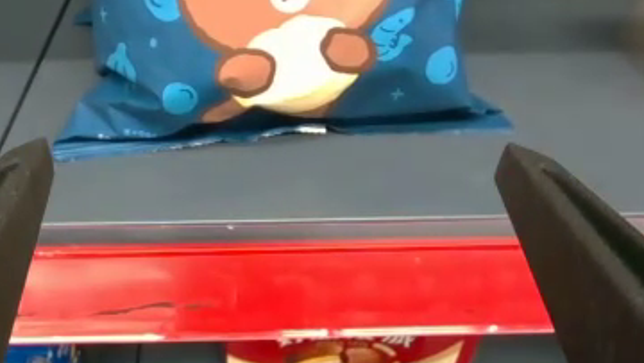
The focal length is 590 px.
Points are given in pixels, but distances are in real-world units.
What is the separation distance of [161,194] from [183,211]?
0.052 ft

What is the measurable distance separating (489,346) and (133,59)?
0.62 m

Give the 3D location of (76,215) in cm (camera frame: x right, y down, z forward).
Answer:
(-10.3, 1.4, 23.3)

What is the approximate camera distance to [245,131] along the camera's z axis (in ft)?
0.93

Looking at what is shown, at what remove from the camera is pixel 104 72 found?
0.27 m

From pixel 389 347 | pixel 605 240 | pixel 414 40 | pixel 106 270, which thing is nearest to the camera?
pixel 605 240

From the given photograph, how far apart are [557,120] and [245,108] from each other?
0.17m

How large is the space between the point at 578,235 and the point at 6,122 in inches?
10.52

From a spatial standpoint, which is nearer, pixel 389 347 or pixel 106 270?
pixel 106 270

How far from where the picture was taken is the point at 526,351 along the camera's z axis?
73.8 cm

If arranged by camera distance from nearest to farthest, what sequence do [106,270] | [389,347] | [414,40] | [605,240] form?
[605,240], [106,270], [414,40], [389,347]

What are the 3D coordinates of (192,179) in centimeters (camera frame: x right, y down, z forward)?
(-5.9, -0.1, 25.8)

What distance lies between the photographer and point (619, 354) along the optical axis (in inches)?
3.58

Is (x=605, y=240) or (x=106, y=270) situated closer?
(x=605, y=240)

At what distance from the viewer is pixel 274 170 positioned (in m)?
0.27

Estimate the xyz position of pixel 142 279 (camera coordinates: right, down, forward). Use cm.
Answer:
(-7.4, 4.0, 23.2)

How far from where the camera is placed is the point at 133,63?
24.2 centimetres

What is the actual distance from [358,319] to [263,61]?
117 mm

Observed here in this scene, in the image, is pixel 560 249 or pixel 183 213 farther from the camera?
pixel 183 213

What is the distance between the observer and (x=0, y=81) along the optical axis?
303mm

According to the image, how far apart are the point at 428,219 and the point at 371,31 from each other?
8.5cm

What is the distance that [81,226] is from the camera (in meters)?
0.23

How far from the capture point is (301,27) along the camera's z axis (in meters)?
0.25
